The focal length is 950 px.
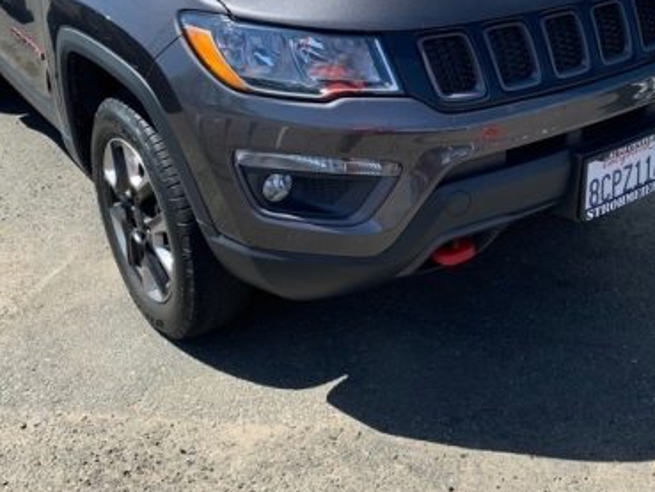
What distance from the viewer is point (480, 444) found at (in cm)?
257

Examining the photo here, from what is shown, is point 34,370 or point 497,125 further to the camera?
point 34,370

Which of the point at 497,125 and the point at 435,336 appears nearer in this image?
the point at 497,125

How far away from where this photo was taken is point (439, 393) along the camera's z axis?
2.76 meters

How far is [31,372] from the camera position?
298cm

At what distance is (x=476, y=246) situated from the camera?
7.95ft

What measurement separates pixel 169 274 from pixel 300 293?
558 mm

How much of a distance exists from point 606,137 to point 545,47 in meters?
0.32

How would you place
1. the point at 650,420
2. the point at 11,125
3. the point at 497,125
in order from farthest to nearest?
the point at 11,125 → the point at 650,420 → the point at 497,125

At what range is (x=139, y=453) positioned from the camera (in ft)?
8.66

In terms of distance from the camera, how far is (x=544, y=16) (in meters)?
2.29

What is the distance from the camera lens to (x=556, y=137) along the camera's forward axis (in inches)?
92.9

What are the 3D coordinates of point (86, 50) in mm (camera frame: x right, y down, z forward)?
(-701, -566, 2721)

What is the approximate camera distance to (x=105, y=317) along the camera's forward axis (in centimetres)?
319

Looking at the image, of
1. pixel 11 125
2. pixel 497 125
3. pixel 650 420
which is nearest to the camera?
pixel 497 125

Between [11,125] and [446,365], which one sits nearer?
[446,365]

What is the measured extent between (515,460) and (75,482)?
1146 millimetres

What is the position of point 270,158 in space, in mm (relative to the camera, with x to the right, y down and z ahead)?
(-135, -207, 2249)

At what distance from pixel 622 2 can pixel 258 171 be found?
3.50 ft

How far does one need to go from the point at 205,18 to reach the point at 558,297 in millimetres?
1540

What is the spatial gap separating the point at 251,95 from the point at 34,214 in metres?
1.99

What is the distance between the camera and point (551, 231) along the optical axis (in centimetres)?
348

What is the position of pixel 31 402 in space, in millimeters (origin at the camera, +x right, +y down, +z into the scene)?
(-869, 453, 2863)
